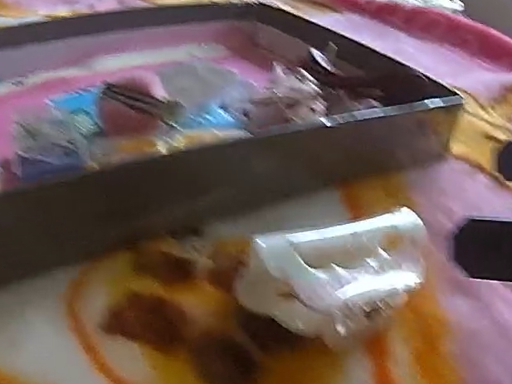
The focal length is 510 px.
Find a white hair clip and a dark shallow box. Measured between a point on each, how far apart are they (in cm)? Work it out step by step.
White hair clip: at (334, 265), depth ≈ 17.4 cm
Dark shallow box: at (114, 225), depth ≈ 18.7 cm
Difference in the image plane ≈ 8.0 cm
Depth difference = 18.7 − 17.4 = 1.3 cm
Distance = √(difference in the image plane² + depth difference²) = √(8.0² + 1.3²) = 8.1 cm
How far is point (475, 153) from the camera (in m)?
0.295
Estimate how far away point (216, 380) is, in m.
0.158
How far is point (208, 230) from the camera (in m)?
0.213
